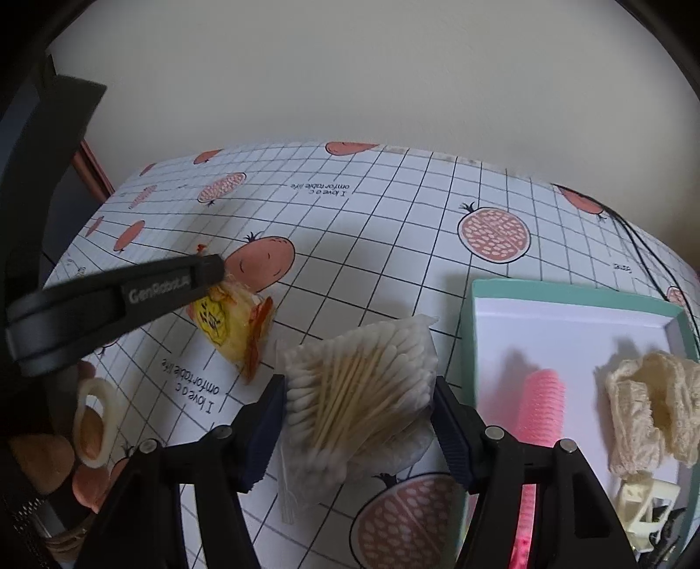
Pick the farther one: the spot at pixel x=265, y=241 or the spot at pixel x=288, y=284.
Farther: the spot at pixel x=265, y=241

In terms of depth, which comes first from the camera: the spot at pixel x=454, y=360 or the spot at pixel x=153, y=179?
The spot at pixel x=454, y=360, it seems.

Is the teal box located at x=568, y=298 farther from the camera than the spot at pixel x=199, y=381, or is it the other way around?
Farther: the spot at pixel x=199, y=381

Between the spot at pixel x=265, y=241 and the teal box located at x=568, y=298, what's the distance (m)? A rough figure will do.
Roughly 0.23 m in a straight line.

How much distance separates the camera from the spot at pixel x=252, y=130 (m)? A rough figure will do.
Looks like 0.35 m.

If I'm looking through this camera, how far away is the spot at pixel x=209, y=135 (m)? A rough figure will do.
Around 0.38 m.

